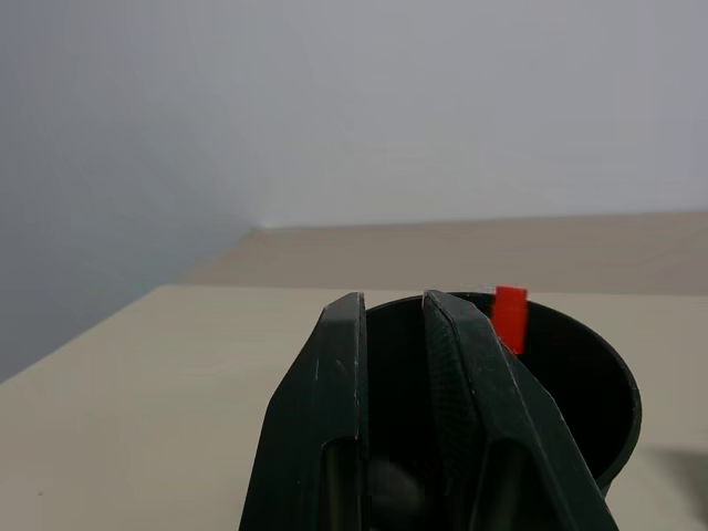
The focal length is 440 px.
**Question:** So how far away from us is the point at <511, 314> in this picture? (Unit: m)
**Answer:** Close to 0.139m.

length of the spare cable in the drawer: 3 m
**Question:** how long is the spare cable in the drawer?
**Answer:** the spare cable is 3 m long.

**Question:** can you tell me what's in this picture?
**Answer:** a dark gripper's two fingers are in front of a round black container with a small red piece sticking up at its rim, on a pale tabletop with plain walls behind.

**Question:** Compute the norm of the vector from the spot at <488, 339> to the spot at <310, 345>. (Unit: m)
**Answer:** Around 0.030m.

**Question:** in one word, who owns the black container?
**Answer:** unknown

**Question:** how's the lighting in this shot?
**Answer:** dim and soft

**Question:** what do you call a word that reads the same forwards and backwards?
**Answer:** it's called a palindrome.

